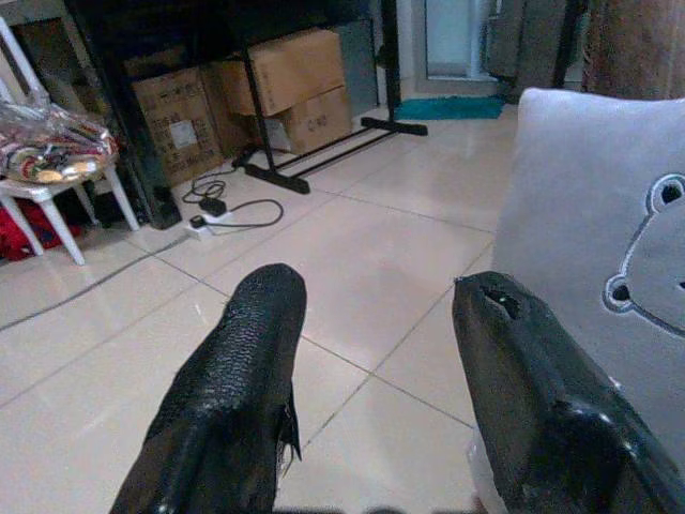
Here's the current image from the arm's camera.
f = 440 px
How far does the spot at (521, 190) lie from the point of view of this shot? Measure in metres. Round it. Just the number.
0.35

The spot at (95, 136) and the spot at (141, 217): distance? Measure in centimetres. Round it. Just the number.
30

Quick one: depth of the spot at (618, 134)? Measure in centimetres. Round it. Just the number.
29

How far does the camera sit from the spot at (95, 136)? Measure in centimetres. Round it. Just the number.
121

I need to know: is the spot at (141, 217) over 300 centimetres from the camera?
no

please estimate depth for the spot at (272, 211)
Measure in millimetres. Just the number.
1406

